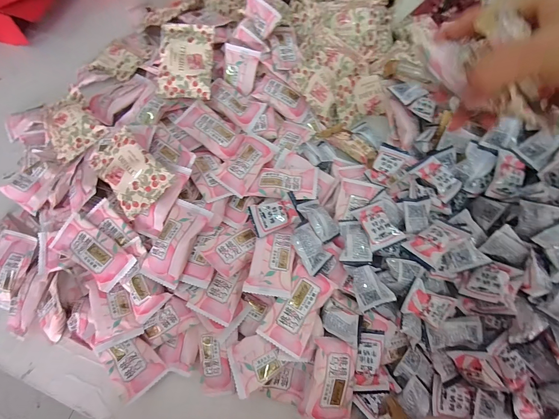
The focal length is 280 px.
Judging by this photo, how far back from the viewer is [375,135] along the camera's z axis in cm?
32.9

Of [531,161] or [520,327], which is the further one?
[531,161]

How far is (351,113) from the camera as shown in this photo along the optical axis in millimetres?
331

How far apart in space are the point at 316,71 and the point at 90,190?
26.3 cm

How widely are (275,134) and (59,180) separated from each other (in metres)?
0.23

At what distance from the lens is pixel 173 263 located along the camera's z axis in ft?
0.81

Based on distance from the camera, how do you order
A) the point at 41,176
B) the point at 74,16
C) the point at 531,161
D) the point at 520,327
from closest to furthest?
the point at 520,327
the point at 531,161
the point at 41,176
the point at 74,16

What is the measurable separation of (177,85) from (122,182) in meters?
0.12

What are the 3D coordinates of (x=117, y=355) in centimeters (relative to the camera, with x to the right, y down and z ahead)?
(-14.3, 12.9, 24.9)

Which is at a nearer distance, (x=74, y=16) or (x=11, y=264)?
(x=11, y=264)

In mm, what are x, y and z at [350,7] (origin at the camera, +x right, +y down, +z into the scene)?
(83, -236, 328)

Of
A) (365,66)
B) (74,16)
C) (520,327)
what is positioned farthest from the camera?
(74,16)

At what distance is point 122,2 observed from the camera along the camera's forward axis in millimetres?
410

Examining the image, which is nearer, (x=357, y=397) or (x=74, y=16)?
(x=357, y=397)

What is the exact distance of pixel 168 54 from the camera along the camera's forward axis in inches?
11.76

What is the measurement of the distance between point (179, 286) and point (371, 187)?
0.669 ft

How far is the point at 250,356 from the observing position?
236mm

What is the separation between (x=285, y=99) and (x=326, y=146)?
0.07m

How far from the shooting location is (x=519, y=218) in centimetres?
23.9

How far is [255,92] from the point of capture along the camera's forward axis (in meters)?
0.33

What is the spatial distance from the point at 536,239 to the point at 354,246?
14.1 centimetres

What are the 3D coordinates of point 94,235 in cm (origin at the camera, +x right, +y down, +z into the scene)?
(-17.1, 2.4, 26.1)

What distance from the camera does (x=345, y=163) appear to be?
1.019 feet
